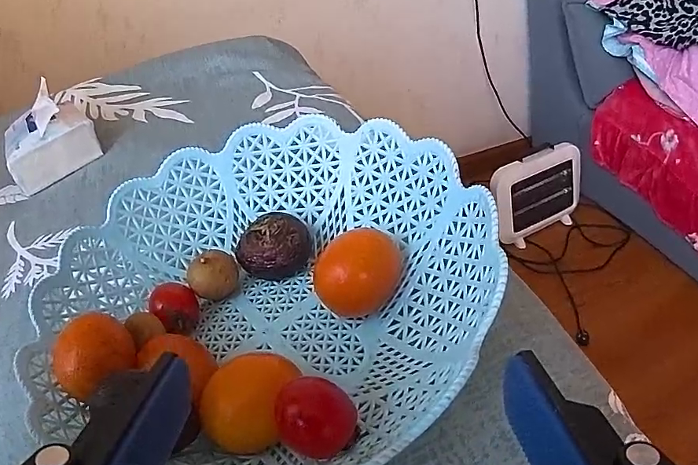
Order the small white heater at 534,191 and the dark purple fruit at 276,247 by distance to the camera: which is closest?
The dark purple fruit
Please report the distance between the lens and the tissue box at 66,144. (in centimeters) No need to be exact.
40 cm
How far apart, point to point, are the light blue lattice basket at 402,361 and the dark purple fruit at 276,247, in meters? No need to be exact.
0.09 m
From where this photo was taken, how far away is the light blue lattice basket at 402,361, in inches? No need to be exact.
8 in
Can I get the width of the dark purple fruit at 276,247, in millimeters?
38 mm
